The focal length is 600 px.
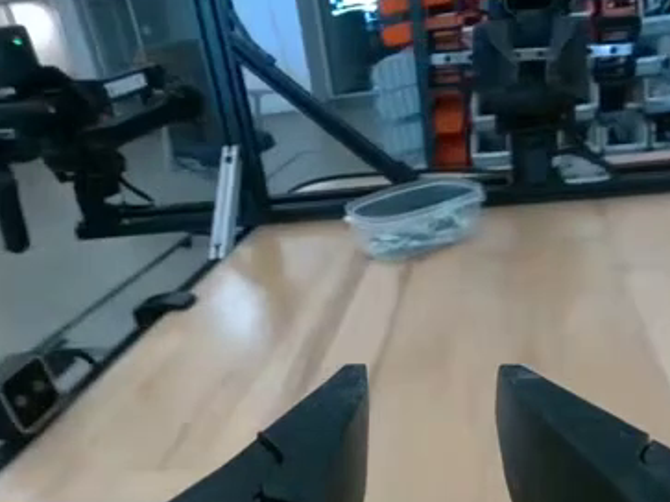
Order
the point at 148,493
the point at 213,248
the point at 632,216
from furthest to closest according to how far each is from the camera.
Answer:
the point at 213,248
the point at 632,216
the point at 148,493

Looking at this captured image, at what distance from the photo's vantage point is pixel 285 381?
0.433 metres

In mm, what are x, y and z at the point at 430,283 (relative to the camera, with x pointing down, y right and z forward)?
(30, 89, 545)

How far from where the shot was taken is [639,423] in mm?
321

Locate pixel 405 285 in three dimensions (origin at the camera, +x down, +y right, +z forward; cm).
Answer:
(3.2, 6.6, 55.1)

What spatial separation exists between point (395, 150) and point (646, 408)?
8.312ft

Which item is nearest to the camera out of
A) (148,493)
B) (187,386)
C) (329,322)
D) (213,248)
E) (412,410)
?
(148,493)

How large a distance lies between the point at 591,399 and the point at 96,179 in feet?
2.317

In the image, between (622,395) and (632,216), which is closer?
(622,395)

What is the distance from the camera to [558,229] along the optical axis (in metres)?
0.613

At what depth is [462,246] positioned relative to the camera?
0.615m

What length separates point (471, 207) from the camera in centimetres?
62.2

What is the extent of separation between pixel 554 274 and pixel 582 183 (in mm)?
212

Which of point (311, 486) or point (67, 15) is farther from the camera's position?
point (67, 15)

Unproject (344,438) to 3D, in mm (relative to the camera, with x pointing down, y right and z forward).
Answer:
(24, 1, 74)

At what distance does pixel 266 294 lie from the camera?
0.584m

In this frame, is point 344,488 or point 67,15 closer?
point 344,488

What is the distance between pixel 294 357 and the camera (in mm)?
462

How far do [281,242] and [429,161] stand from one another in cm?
210.5

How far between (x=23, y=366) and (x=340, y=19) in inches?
190.55

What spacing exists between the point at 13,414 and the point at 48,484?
0.065 metres

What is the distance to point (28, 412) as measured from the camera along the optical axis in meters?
0.418

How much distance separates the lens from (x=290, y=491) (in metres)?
0.060
